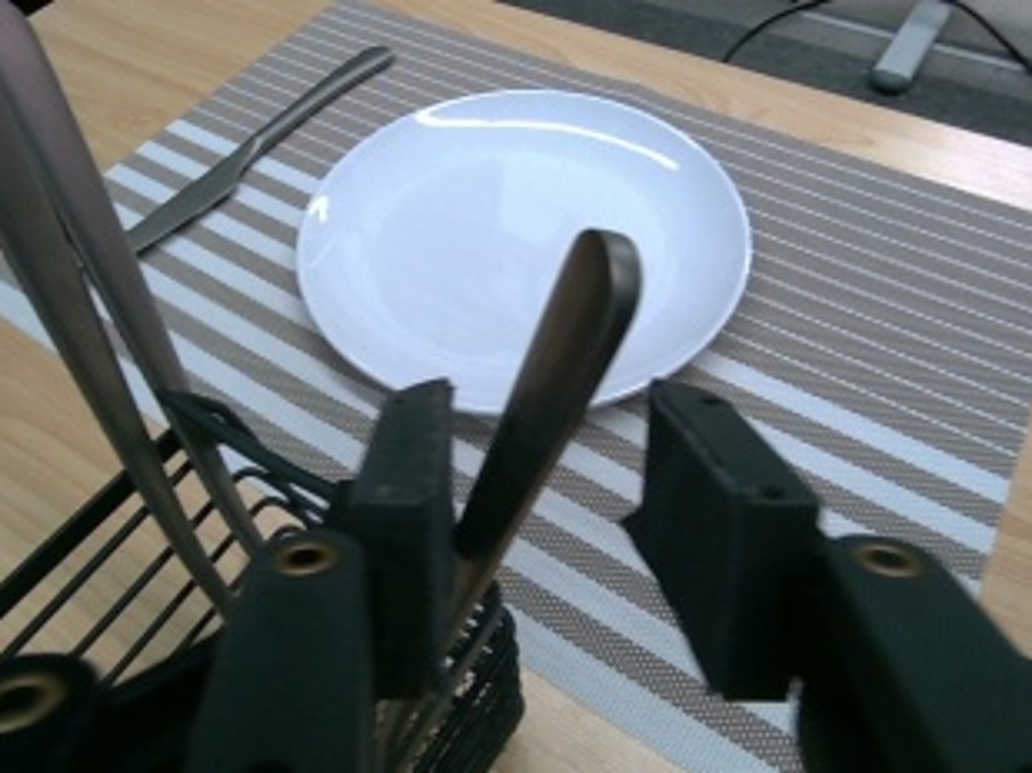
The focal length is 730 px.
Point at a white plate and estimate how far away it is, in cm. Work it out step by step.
Location: (451, 208)
Edge pixels: (297, 270), (748, 229)
Apparent size = √((748 − 297)² + (270 − 229)²) = 453 px
Physical size ≈ 20.0 cm
Distance = focal length × physical size ÷ apparent size = 730 × 20.0 ÷ 453 = 32.2 cm
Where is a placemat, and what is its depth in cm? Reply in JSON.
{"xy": [880, 351], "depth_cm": 29.7}
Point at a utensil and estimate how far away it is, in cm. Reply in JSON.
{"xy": [201, 191], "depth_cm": 37.6}
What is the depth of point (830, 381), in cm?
29.1
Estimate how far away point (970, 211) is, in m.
0.337
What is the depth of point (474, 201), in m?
0.356
